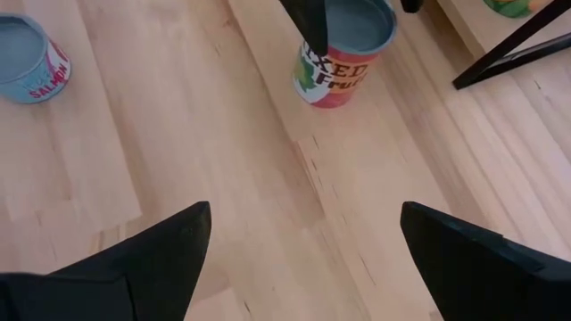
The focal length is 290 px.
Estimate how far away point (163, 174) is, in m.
0.243
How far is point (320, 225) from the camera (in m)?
0.246
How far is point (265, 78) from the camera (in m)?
0.278
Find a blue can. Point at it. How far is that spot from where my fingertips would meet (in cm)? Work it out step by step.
Where the fingertips would meet: pixel (312, 211), depth ~ 10.9 cm
Blue can: pixel (32, 57), depth ~ 23.0 cm
Ahead = object depth - fingertip depth = 23.0 - 10.9 = 12.1 cm
Right of the fingertips ~ -21.3 cm
Down from the fingertips ~ -10.3 cm
Distance = sqrt(ahead**2 + right**2 + down**2) = sqrt(12.1**2 + (-21.3)**2 + (-10.3)**2) = 26.6 cm
